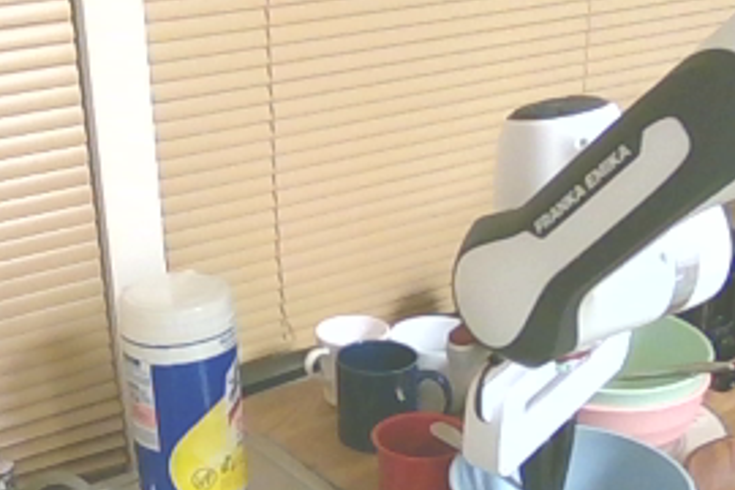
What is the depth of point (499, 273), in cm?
63.8
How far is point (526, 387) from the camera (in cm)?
77.3
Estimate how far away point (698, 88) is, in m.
0.500
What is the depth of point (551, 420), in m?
0.816
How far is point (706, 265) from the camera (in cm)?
65.7
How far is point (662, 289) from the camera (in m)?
0.652
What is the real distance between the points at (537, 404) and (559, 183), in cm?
25.1
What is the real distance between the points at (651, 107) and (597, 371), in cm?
36.4
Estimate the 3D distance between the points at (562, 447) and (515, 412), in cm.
12.7
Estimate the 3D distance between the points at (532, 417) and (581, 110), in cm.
22.4
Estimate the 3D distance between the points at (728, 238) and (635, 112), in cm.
17.1
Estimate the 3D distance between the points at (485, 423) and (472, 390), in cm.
2.5
